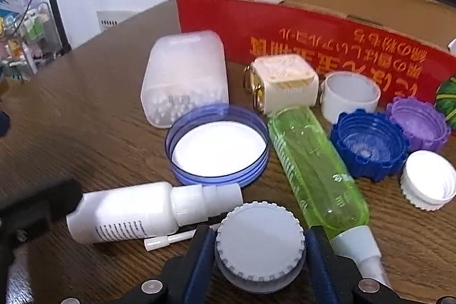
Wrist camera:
Q1. A curtain drawn sideways across the camera's view hides the blue-rimmed lid sooner than the white spray bottle at (144, 206). Was it drawn from the right or left?
A1. right

Q2. If a finger tracing straight across the picture must touch the white spray bottle at (144, 206) before the blue-rimmed lid, does it start from the left or right?
A2. left

Q3. Pushing the green bottle at (316, 169) from its left side in the image, would it travel toward the middle or the edge of the photo?
A3. the edge

Q4. Cutting away the image from the bottom up, is the white ridged cap at (260, 240) gone before the blue-rimmed lid?
A4. yes

